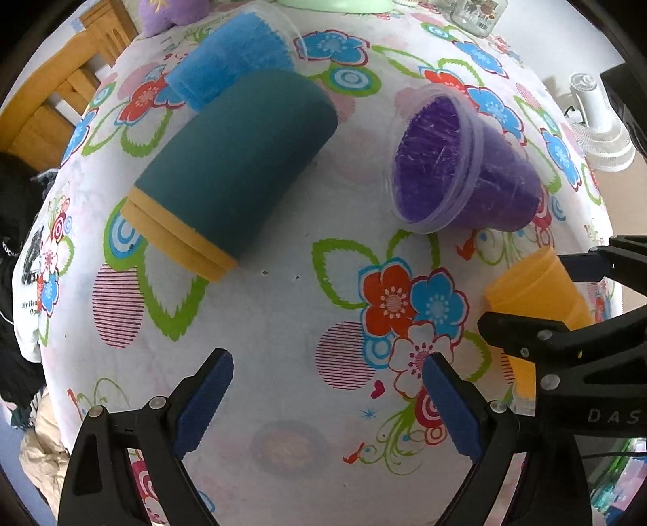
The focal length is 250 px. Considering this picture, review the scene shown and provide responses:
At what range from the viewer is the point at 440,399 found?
9.0 cm

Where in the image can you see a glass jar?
(477,14)

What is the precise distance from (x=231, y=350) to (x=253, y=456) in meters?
0.069

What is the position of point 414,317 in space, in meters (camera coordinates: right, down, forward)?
(0.050, 0.020, 0.133)

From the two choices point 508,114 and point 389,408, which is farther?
point 508,114

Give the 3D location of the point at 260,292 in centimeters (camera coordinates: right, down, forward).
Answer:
(-3.5, 0.6, 13.0)

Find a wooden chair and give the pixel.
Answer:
(61, 93)

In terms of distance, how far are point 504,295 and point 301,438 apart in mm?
140

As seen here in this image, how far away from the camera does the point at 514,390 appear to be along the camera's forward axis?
0.131 metres

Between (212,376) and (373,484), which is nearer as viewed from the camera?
(212,376)

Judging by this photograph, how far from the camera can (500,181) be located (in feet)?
0.269

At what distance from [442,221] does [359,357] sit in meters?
0.081

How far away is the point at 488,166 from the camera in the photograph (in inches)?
3.01

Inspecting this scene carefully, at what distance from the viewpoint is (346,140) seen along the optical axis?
144 millimetres

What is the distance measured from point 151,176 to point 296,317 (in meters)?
0.099

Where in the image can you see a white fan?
(599, 121)

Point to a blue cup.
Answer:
(230, 57)

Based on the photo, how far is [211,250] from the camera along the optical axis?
0.088 m

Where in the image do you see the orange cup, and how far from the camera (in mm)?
(534, 295), 90 mm

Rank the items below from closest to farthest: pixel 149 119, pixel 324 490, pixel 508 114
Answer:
1. pixel 324 490
2. pixel 149 119
3. pixel 508 114

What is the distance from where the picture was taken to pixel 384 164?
14.3 centimetres

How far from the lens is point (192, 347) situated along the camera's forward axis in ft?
0.409
